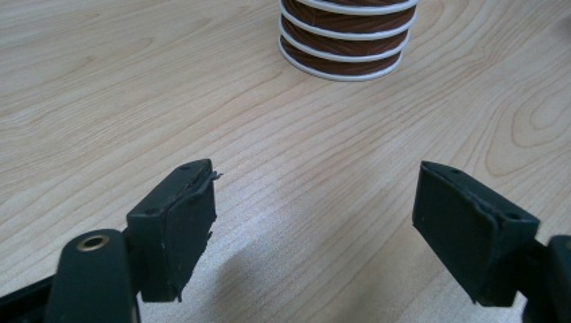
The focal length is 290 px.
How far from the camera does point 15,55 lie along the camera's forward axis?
0.639 feet

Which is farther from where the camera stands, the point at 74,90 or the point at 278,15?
the point at 278,15

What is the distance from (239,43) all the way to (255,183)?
4.87 inches

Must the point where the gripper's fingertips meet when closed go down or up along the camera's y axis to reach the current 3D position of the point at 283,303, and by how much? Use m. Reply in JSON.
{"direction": "down", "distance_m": 0.044}

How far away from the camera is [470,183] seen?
77mm

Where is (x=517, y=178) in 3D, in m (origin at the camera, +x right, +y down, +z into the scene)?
(0.114, 0.008, 0.140)

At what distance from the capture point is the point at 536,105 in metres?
0.175

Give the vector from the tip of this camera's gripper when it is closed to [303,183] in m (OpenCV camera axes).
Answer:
(-0.002, 0.004, 0.023)

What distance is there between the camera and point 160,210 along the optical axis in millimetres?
64

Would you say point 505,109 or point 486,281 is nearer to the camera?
point 486,281

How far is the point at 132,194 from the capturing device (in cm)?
13.1

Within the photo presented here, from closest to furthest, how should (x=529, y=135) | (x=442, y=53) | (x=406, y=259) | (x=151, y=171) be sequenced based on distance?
(x=406, y=259) → (x=151, y=171) → (x=529, y=135) → (x=442, y=53)

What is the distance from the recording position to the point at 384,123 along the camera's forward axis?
16.2cm

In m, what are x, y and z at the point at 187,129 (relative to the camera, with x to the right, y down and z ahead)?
(-0.052, -0.017, 0.156)

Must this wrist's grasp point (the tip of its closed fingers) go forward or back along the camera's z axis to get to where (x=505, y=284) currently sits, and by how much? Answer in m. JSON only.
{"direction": "back", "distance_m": 0.047}

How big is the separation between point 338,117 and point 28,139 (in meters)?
0.164

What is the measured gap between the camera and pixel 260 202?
0.424 ft

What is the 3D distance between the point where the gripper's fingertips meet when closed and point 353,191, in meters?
0.031

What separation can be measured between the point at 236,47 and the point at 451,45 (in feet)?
0.524

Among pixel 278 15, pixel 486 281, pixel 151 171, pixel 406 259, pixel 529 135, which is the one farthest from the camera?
pixel 278 15

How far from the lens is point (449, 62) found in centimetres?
20.2

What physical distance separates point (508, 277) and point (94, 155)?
167 mm

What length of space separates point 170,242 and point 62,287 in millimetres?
21

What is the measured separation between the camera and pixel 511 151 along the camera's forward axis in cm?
15.1

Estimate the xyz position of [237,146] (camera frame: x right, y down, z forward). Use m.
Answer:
(-0.024, -0.008, 0.150)

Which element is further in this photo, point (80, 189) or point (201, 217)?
point (80, 189)

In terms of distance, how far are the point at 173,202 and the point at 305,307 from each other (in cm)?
6.4
